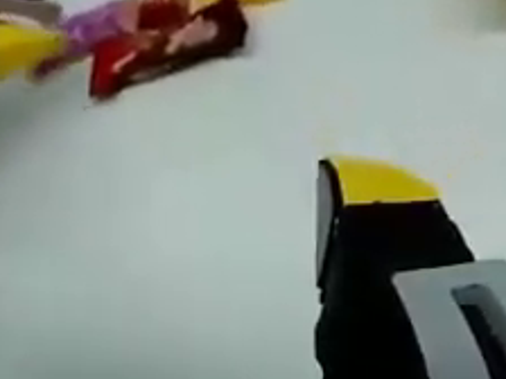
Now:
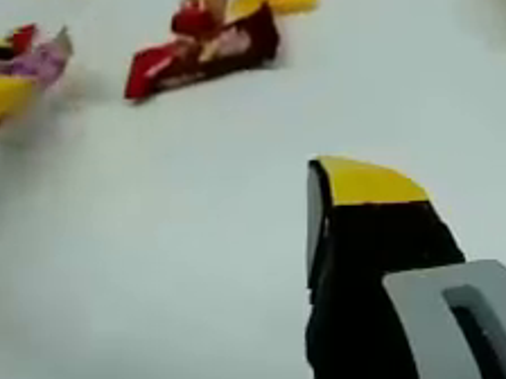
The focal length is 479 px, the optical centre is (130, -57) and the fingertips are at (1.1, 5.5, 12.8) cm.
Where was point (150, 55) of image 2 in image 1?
[115, 49]
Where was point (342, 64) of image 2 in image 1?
[311, 52]
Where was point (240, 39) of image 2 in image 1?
[206, 28]
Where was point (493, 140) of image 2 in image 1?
[470, 124]
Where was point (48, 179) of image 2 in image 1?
[15, 172]
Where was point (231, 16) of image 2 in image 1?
[196, 6]
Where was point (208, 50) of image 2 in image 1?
[174, 41]
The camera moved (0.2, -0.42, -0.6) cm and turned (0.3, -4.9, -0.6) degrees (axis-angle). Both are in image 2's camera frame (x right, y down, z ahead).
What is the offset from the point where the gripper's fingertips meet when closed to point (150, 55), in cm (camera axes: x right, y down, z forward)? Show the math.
Match in image 1: (115, 49)
Lens distortion: small
Corrected for the turn = (115, 49) rotated by (-0.3, 4.9, 0.6) degrees = (155, 52)
Shift in x = 155 - 150 = 5 px, too small to triangulate
Estimated depth ~ 28.0 cm
Right of the camera ~ 1.2 cm
Down from the camera ~ 6.7 cm
Offset = (right, down, depth) - fingertips = (1.2, 6.7, 28.0) - (1.1, 5.5, 12.8) = (0.1, 1.2, 15.2) cm
Between the fingers? no
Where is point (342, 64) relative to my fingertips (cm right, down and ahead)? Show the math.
Match in image 1: (311, 52)
Lens distortion: too large to triangulate
Estimated depth ~ 21.6 cm
Right of the camera ~ 10.5 cm
Down from the camera ~ 6.0 cm
Offset = (right, down, depth) - fingertips = (10.5, 6.0, 21.6) - (1.1, 5.5, 12.8) = (9.4, 0.5, 8.8) cm
Between the fingers? no
